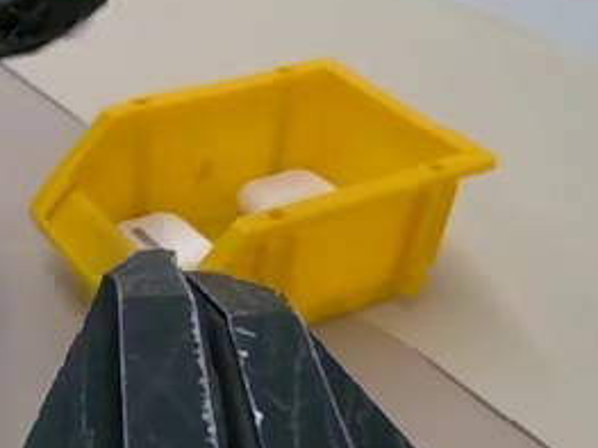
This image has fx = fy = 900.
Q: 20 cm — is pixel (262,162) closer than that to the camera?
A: no
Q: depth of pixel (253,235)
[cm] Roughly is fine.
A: Pixel (253,235) sits about 33 cm away.
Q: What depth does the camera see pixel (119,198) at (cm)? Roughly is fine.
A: Around 41 cm.
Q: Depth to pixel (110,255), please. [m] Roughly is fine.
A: Estimated at 0.38 m.
